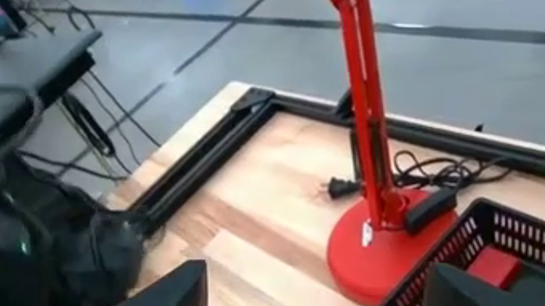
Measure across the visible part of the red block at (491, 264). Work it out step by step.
Real size ≈ 3.6 cm
Edges: (476, 257), (513, 275)
Size in the image = √((513 − 476)² + (275 − 257)²) = 41 px
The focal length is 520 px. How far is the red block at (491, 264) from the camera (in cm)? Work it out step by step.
Distance from the camera = focal length × real size / size in the image = 520 × 3.6 / 41 = 45.7 cm
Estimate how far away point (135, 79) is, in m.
3.620
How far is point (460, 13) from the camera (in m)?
2.492
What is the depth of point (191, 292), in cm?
9.0
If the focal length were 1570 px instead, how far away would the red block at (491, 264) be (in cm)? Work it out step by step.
Distance from the camera = focal length × real size / size in the image = 1570 × 3.6 / 41 = 137.9 cm
